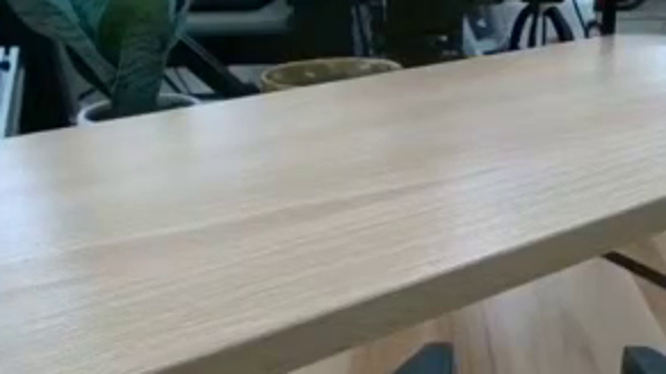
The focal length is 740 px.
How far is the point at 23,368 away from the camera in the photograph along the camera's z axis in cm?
17.1

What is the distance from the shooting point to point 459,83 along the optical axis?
0.378 m

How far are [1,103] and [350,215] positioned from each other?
0.667 meters

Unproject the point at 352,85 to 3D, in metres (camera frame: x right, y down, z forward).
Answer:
(0.011, -0.050, 0.381)

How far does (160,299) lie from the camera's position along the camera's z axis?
0.634ft

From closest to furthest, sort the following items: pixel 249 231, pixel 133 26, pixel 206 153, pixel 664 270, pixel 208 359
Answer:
pixel 208 359, pixel 249 231, pixel 206 153, pixel 664 270, pixel 133 26

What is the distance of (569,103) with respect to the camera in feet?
1.064

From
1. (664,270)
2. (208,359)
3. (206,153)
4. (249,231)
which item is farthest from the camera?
(664,270)

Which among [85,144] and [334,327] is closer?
[334,327]

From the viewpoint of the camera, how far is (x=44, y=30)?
0.709 metres

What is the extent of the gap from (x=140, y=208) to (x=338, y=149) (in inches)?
3.10

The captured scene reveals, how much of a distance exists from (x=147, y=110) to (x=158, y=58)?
0.059m

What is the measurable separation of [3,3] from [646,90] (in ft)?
2.231

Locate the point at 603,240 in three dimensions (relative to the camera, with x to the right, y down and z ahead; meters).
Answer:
(0.082, 0.016, 0.215)

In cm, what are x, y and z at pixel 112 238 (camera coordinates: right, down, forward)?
(-6.3, 1.6, 23.0)

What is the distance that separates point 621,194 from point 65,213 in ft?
0.584

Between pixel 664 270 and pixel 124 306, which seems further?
pixel 664 270

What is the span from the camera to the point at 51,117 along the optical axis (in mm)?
852

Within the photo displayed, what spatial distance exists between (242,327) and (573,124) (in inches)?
7.16

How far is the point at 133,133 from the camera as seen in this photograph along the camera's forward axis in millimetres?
326

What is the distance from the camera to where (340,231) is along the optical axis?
0.725ft

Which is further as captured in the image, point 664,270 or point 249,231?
point 664,270

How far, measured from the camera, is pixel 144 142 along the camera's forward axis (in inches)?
12.40
